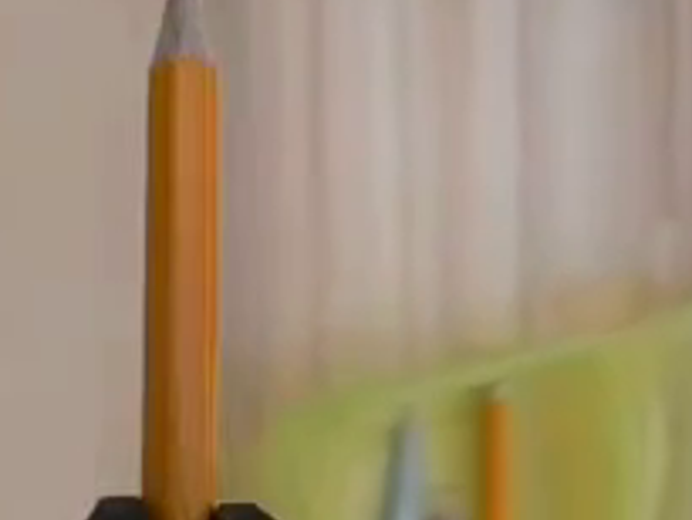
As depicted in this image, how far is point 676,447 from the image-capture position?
1.449ft

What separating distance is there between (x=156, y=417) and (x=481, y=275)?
282 millimetres

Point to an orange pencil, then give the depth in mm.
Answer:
(183, 251), 107 mm

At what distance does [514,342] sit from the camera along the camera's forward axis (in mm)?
392

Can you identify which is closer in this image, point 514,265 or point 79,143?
point 79,143

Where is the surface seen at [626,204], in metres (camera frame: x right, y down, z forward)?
(0.098, -0.019, 0.436)

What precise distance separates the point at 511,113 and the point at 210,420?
29.7cm

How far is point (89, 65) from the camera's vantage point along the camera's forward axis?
0.889 ft

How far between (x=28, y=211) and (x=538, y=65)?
20.3 centimetres

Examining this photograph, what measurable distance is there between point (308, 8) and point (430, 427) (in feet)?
0.443

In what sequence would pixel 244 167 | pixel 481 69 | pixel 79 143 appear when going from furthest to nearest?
pixel 481 69
pixel 244 167
pixel 79 143

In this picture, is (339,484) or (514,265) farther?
(514,265)

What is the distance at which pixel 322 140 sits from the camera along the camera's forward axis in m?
0.327

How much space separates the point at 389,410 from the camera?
34.6 centimetres

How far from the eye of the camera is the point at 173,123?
110 mm

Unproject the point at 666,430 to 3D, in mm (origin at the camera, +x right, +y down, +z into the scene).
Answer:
(113, 63, 429)

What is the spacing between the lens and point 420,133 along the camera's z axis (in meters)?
0.357

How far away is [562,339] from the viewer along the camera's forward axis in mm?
410
